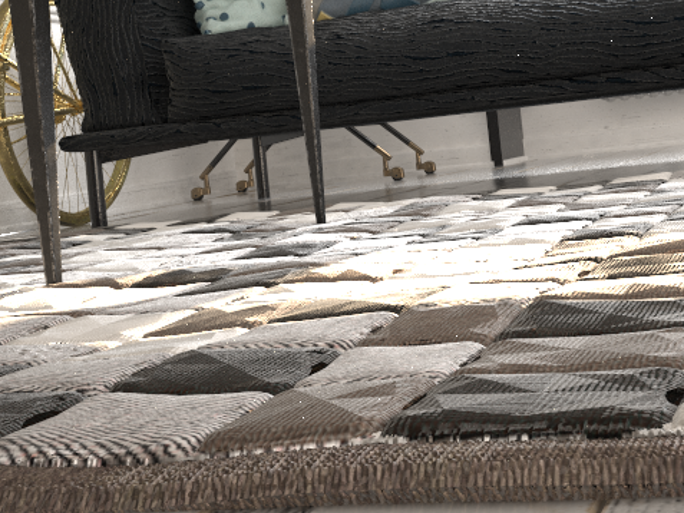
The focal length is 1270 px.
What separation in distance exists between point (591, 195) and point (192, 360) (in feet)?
3.92

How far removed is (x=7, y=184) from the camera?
11.1 ft

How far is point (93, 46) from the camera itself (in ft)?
9.16

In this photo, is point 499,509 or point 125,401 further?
point 125,401

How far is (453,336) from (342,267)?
0.44m

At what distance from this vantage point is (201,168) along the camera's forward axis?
4324 mm

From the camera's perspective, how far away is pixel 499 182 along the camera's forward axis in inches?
118

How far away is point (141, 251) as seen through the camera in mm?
1767

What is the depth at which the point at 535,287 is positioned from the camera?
87cm

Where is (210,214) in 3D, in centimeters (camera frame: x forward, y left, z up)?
(307, 31, 10)

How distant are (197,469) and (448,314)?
28 centimetres

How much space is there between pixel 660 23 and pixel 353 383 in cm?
181

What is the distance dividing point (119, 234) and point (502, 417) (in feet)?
5.98

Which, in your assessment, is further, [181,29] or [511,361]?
[181,29]

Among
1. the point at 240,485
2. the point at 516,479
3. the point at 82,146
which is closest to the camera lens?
the point at 516,479

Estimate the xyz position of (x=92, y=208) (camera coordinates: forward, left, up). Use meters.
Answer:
(2.84, 0.54, 0.11)

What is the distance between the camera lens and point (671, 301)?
75 cm

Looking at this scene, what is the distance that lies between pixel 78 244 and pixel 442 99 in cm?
76

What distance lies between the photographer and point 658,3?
2.30 metres

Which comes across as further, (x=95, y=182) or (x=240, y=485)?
(x=95, y=182)

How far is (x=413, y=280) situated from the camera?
41.6 inches

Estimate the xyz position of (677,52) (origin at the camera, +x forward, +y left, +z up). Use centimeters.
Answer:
(228, -62, 37)

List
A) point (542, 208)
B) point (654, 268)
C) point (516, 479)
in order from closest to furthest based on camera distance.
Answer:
point (516, 479), point (654, 268), point (542, 208)
